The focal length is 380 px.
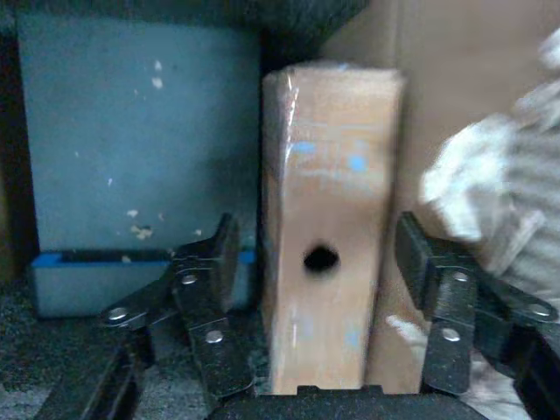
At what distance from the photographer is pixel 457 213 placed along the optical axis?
5.24 inches

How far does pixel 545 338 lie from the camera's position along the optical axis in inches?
3.45

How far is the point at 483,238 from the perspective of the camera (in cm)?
13.0

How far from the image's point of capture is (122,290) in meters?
0.267

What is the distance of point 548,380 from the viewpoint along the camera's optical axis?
8.6cm

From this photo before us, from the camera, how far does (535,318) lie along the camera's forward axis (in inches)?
3.70

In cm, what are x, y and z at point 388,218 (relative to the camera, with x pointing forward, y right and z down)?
(18.3, 5.2, 0.4)

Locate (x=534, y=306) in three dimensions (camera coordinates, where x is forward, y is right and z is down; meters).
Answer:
(0.098, 0.068, 0.026)

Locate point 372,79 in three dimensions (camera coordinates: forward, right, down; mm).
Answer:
(162, 40, -56)

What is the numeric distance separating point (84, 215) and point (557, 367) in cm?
27.6

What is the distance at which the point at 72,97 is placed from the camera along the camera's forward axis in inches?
9.96

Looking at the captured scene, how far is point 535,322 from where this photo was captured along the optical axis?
0.093m

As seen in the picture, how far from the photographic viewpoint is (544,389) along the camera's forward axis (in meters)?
0.087
